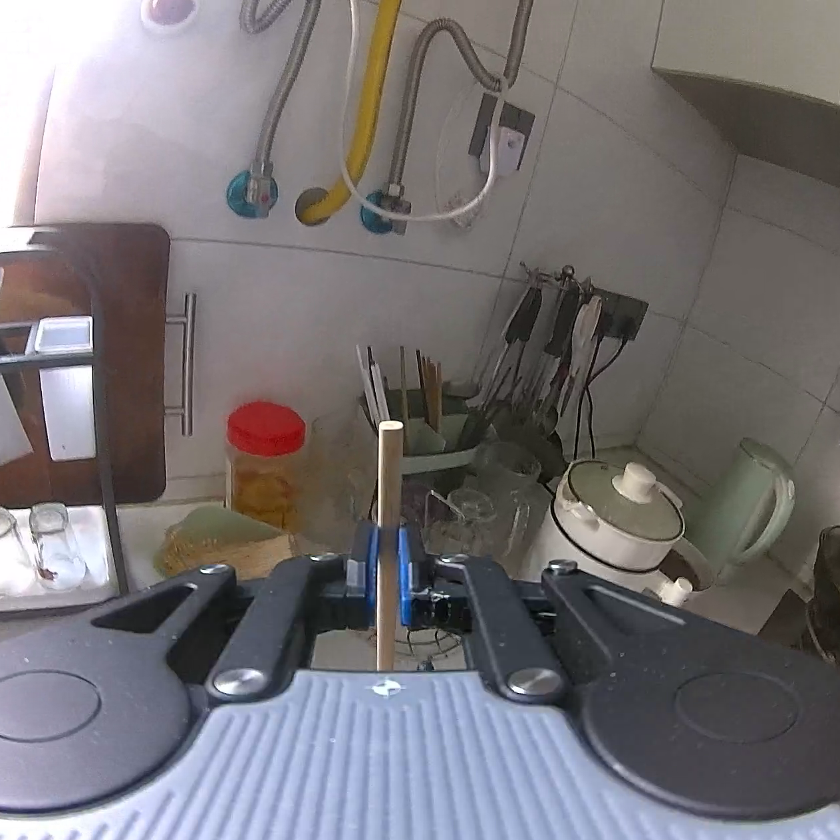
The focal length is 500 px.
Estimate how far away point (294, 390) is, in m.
0.629
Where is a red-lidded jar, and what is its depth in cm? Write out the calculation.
Pixel: (265, 433)
Endpoints: (227, 462), (300, 468)
Size in pixels = √((300 - 227)² + (468 - 462)²) = 73 px
True size ≈ 8.7 cm
Depth = focal length × true size / size in pixels = 500 × 8.7 / 73 = 59.6 cm
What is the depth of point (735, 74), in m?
0.491
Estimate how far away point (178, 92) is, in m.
0.383
